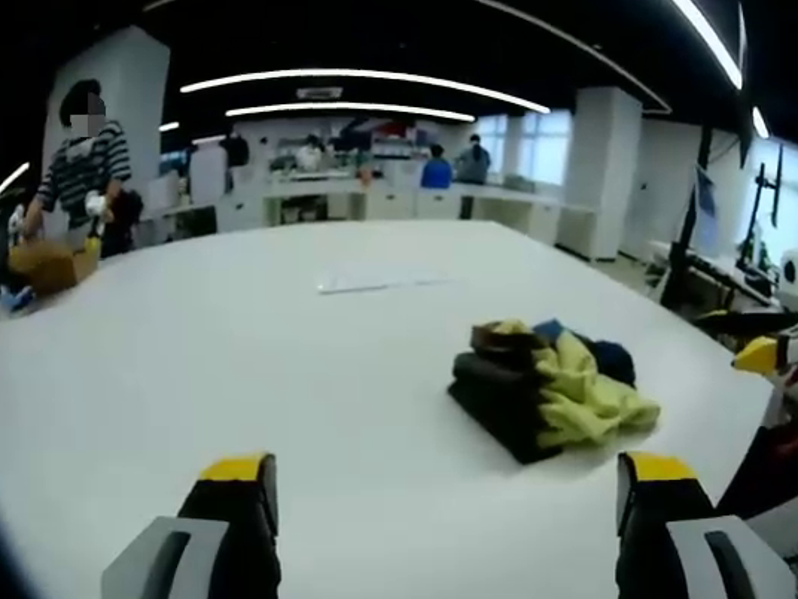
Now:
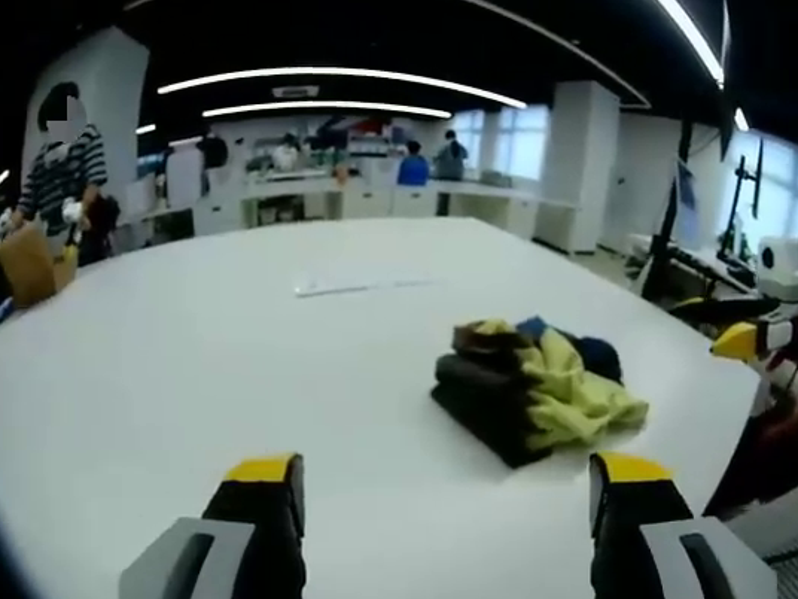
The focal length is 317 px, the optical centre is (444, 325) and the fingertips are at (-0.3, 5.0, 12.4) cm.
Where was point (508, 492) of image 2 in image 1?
[518, 489]
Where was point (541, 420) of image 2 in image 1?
[552, 419]
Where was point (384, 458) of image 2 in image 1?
[398, 451]
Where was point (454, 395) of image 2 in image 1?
[470, 392]
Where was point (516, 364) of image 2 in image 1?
[531, 363]
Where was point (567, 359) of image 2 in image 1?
[581, 361]
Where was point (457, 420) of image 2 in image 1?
[472, 417]
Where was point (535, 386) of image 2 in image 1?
[547, 384]
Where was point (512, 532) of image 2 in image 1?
[520, 527]
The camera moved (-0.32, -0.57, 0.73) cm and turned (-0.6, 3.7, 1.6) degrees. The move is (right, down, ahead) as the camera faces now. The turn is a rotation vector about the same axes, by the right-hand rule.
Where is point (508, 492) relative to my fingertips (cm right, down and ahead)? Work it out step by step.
Same point in image 1: (518, 489)
Lens distortion: too large to triangulate
Estimated depth: about 22.6 cm
Right of the camera: about 5.2 cm
Down from the camera: about 13.4 cm
Offset = (right, down, depth) - fingertips = (5.2, 13.4, 22.6) - (-0.3, 5.0, 12.4) = (5.5, 8.4, 10.2) cm
Between the fingers? no
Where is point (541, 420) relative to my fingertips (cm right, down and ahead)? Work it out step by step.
Same point in image 1: (552, 419)
Lens distortion: small
Corrected for the turn = (552, 419) rotated by (0.6, -3.7, -1.6) degrees = (532, 411)
Shift in x = 532 - 541 = -9 px, too small to triangulate
Estimated depth: about 25.6 cm
Right of the camera: about 8.4 cm
Down from the camera: about 8.2 cm
Offset = (right, down, depth) - fingertips = (8.4, 8.2, 25.6) - (-0.3, 5.0, 12.4) = (8.7, 3.2, 13.2) cm
Between the fingers? no
